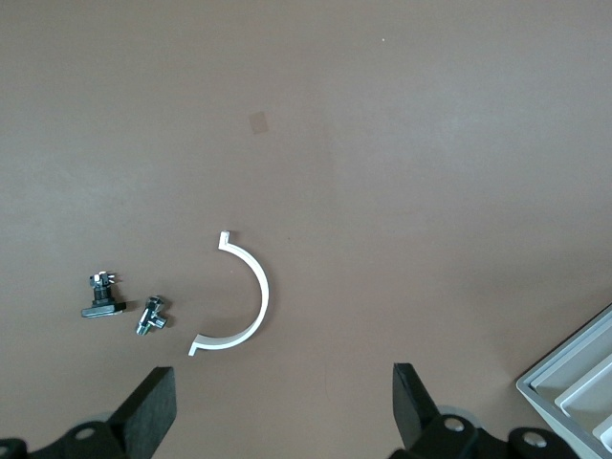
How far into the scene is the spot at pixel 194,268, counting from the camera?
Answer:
56.1 centimeters, roughly.
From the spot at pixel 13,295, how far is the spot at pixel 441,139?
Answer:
They're about 68.7 centimeters apart.
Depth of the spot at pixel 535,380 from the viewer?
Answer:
56.2 centimeters from the camera.
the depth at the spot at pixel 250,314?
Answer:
It's about 56.9 centimeters away.
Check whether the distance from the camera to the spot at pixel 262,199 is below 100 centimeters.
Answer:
Yes.
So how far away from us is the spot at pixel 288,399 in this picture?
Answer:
That's 58.4 centimeters.
